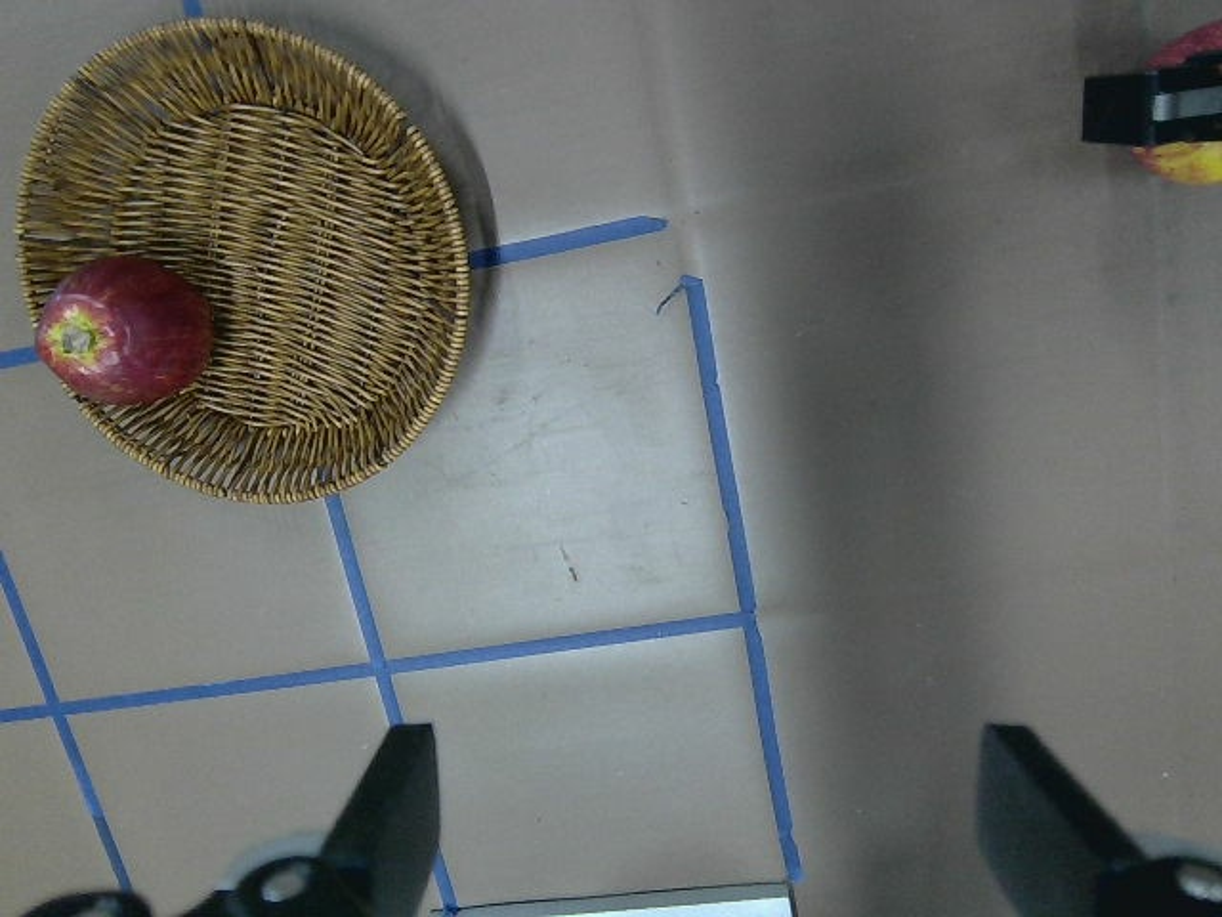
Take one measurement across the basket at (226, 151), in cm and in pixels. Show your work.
Actual size ≈ 24.8 cm
Edges: (126, 38), (362, 478)
Apparent size = √((362 - 126)² + (478 - 38)²) = 499 px
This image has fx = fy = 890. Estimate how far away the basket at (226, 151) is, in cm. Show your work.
Distance from the camera = focal length · actual size / apparent size = 890 · 24.8 / 499 = 44.2 cm
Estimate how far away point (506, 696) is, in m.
0.57
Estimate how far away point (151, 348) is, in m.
0.45
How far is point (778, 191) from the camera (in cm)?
46.4
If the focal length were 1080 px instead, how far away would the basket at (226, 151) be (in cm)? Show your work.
Distance from the camera = focal length · actual size / apparent size = 1080 · 24.8 / 499 = 53.7 cm
